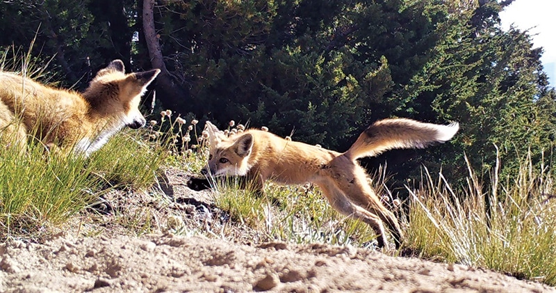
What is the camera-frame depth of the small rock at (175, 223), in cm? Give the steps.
Edges: (167, 223), (184, 223)
True span parallel to the image plane ≈ 15.9 cm
Apparent span = 184 - 167 = 17 px
Focal length ≈ 1090 px
Distance = focal length × true span / apparent span = 1090 × 15.9 / 17 = 1019.5 cm
